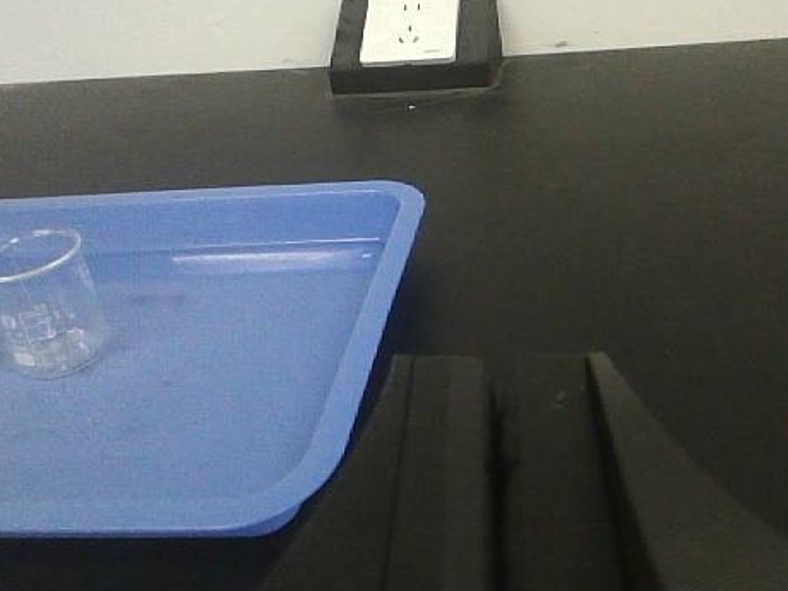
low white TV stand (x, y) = Not in this picture.
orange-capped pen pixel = No orange-capped pen visible.
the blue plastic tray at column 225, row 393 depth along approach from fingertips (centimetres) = 23.2
